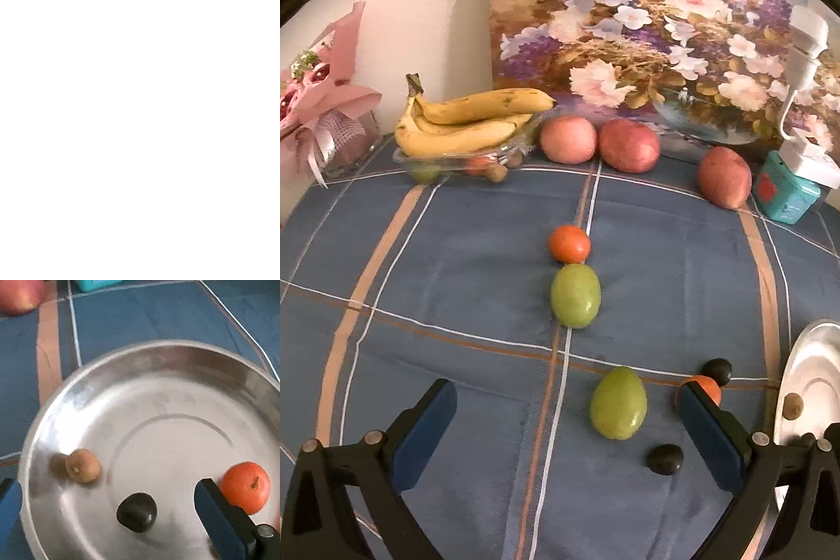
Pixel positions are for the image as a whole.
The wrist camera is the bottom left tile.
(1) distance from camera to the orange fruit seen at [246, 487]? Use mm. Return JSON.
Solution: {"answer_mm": 154}
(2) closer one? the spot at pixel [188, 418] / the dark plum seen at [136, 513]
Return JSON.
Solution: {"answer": "dark plum seen at [136, 513]"}
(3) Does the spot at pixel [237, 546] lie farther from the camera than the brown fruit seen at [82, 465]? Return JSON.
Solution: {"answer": false}
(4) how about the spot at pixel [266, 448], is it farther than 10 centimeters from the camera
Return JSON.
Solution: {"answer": true}
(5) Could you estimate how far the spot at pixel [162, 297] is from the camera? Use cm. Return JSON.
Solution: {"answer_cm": 30.2}
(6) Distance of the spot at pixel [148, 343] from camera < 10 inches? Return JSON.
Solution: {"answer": true}
